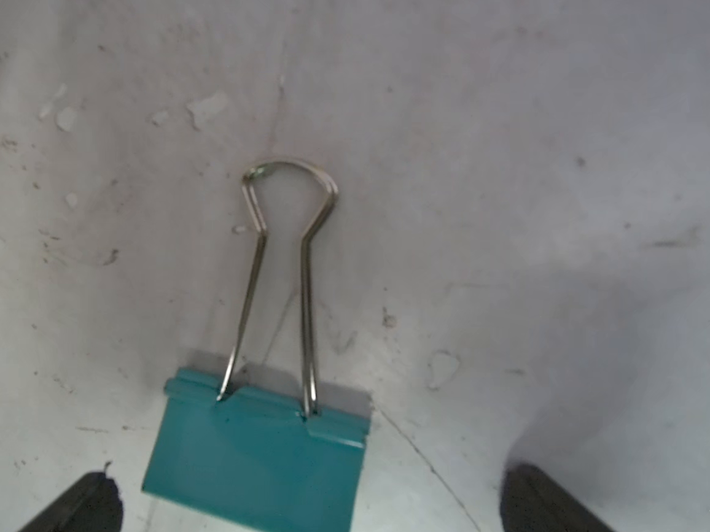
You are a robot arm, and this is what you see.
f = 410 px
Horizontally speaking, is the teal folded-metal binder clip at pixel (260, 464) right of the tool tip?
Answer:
No
